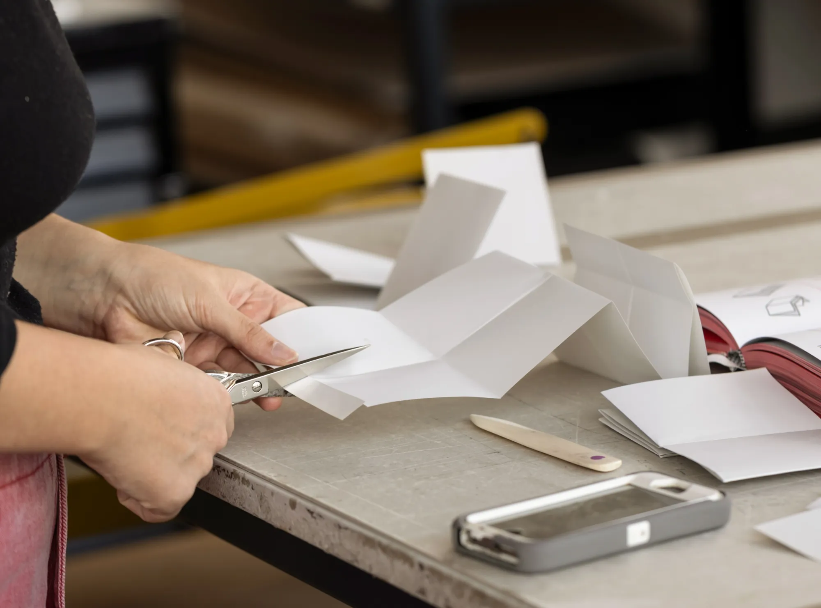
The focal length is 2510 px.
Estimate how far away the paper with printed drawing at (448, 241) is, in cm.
200.8
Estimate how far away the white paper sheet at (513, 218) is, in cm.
226.1
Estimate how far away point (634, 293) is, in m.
1.796
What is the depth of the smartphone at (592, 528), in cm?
153.2
